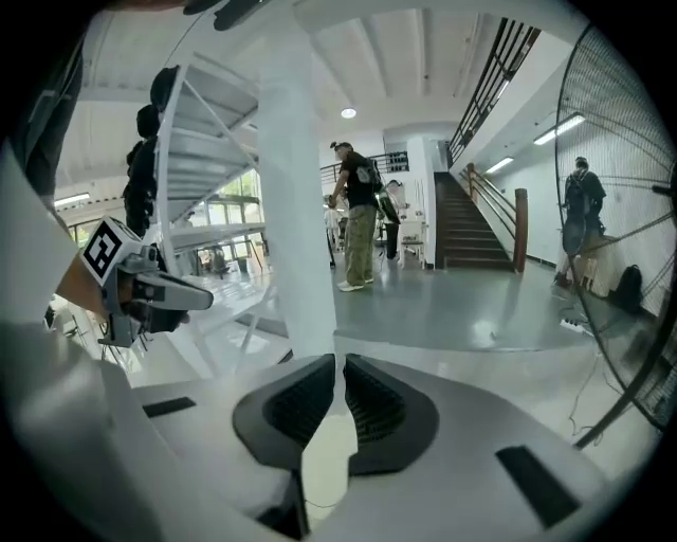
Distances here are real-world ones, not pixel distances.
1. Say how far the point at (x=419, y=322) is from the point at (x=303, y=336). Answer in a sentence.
The distance from the point at (x=419, y=322) to the point at (x=303, y=336) is 79.8 cm.
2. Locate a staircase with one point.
(x=472, y=226)
